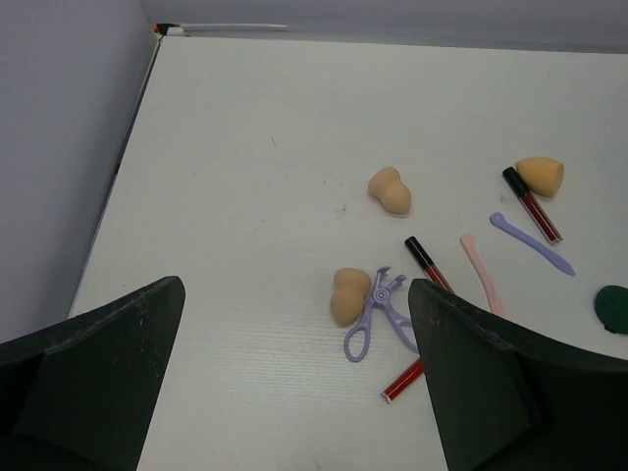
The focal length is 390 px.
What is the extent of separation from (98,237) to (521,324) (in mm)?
478

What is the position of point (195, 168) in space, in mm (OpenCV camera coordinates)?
(-143, -94, 483)

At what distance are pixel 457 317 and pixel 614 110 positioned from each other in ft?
1.881

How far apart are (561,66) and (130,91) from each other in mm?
620

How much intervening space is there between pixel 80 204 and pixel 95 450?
1.511 feet

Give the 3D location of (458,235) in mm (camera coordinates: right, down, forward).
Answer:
(169, -9, 433)

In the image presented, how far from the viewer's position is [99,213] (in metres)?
0.489

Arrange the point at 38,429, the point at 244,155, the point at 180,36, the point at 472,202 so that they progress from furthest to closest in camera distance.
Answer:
the point at 180,36 → the point at 244,155 → the point at 472,202 → the point at 38,429

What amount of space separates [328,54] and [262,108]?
13.6 centimetres

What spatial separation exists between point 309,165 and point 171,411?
0.312 meters

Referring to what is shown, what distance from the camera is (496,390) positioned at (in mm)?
81

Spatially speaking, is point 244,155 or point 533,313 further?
point 244,155

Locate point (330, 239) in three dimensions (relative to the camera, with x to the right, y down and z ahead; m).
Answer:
(0.024, -0.003, 0.435)

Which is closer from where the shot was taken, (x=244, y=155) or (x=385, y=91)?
(x=244, y=155)

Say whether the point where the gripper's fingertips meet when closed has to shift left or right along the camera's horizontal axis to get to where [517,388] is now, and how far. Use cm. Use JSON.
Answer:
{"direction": "right", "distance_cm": 4.5}

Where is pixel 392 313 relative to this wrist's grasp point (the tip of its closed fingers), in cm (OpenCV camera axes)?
(9.1, 5.5, 24.2)

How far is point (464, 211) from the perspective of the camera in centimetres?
44.5

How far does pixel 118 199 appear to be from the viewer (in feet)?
1.537

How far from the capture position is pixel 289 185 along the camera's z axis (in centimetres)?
46.7

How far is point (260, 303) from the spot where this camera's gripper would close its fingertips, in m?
0.267

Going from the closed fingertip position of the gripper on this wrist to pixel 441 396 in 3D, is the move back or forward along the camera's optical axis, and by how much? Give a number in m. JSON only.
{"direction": "back", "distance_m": 0.035}

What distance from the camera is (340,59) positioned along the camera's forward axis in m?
0.554

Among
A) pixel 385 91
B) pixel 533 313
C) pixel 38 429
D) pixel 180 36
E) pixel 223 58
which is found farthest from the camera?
pixel 180 36

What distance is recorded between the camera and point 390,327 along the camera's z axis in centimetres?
39.3

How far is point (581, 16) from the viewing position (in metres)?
0.541

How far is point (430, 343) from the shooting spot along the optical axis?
125 millimetres

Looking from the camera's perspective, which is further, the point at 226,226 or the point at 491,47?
the point at 491,47
